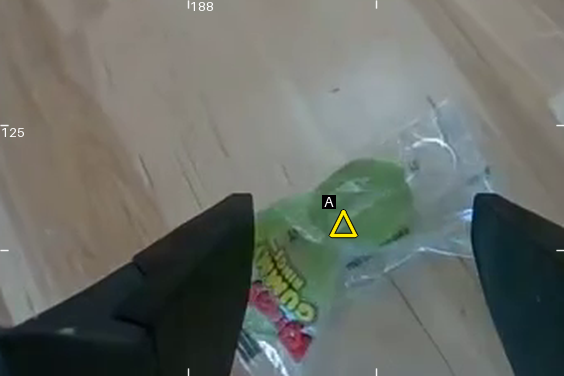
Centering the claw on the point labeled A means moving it 0.5 centimetres to the left and 0.6 centimetres down.
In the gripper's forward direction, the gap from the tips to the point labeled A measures 1.0 centimetres.
